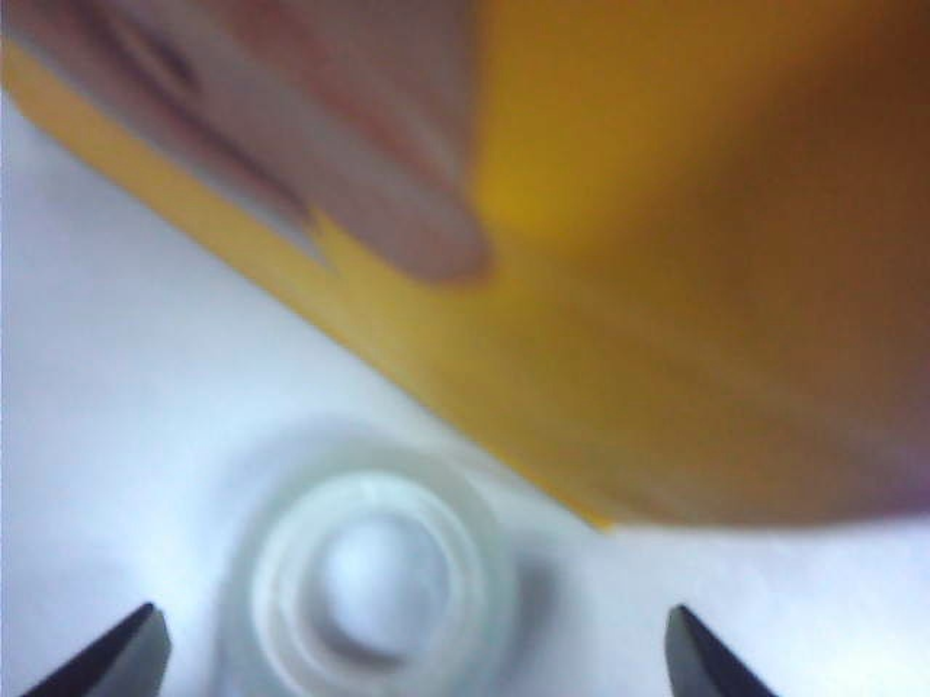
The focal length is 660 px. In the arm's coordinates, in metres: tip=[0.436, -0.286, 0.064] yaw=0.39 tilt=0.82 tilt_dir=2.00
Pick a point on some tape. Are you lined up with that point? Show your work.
Tape: at (381, 581)
Spot straight below the gripper: (430, 602)
Offset right in the image ≈ -0.009 m
Offset up in the image ≈ 0.004 m
Image right, in the arm's axes = (cos(yaw), sin(yaw)) = (cos(0.39), sin(0.39)) = (0.925, 0.380)
Image up, in the arm's axes = (-sin(yaw), cos(yaw)) = (-0.380, 0.925)
Move = offset right × image right + offset up × image up = -0.009 × (0.925, 0.380) + 0.004 × (-0.380, 0.925) = (-0.010, 0.000) m
Goal = tip + move = (0.436, -0.286) + (-0.010, 0.000) = (0.426, -0.286) m
Length of the move = √((-0.010)² + 0.000²) = 0.010 m
Lined up (within 0.02 m)? 0.010 < 0.02, so yes
